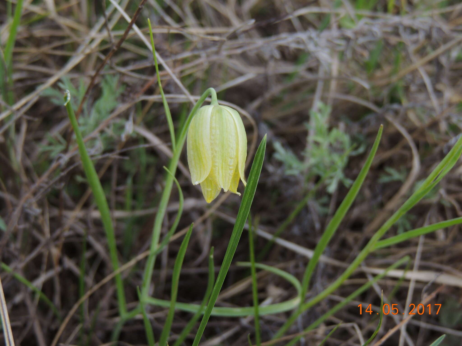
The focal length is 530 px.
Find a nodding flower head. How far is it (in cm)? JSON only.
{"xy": [216, 150], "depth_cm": 15.9}
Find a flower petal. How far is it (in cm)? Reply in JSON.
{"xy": [223, 146], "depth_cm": 16.0}
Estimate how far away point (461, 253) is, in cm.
23.0
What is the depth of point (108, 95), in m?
0.21
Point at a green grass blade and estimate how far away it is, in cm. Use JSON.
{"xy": [99, 200], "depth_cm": 17.2}
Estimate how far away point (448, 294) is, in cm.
22.1
